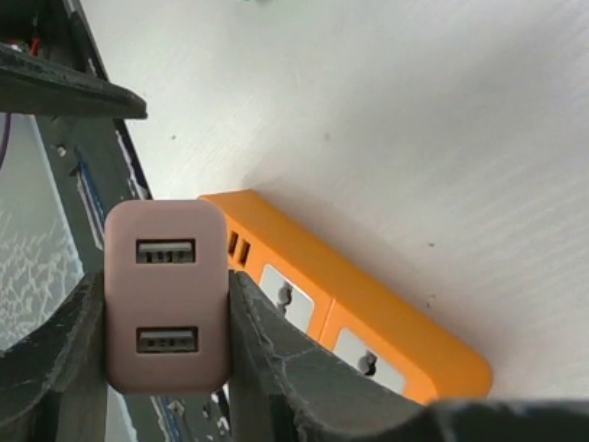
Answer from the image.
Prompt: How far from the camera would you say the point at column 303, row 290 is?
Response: 27.2 cm.

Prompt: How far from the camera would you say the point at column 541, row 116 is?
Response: 22.7 cm.

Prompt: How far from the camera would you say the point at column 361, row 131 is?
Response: 28.1 cm.

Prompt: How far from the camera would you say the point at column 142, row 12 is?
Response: 39.8 cm.

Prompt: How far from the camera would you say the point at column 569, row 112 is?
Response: 22.0 cm.

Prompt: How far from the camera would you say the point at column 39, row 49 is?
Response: 49.9 cm.

